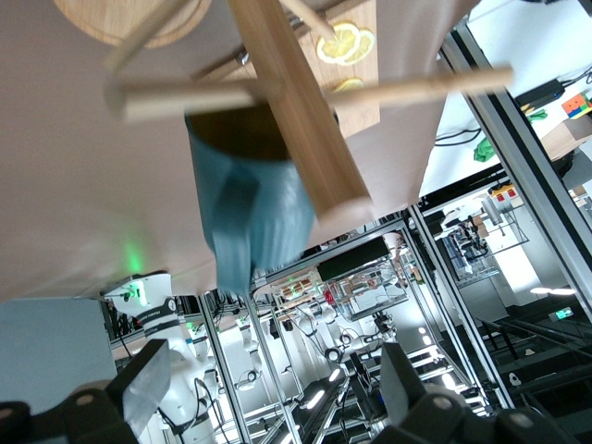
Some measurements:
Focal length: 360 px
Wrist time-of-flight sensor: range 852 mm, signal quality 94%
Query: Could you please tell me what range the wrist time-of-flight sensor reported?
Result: The sensor reported a range of 852 mm.
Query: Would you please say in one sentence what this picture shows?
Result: It shows an upside-down, close-up view of a blue mug by a wooden peg stand on a table, with lemon slices on a board and a robotics workspace behind.
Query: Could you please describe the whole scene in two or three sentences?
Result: The view is upside down, with a tabletop across the upper part of the photo holding a blue mug, a wooden stand with pegs, and a board with lemon slices. Beyond it is a large indoor workspace with metal frames, white robot arms, cables and bright ceiling lights. Dark gripper parts are visible along the bottom edge.
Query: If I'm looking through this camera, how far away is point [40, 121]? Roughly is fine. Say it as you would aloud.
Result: Four hundred twenty millimetres.
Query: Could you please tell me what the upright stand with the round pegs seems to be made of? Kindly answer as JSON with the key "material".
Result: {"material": "wood"}
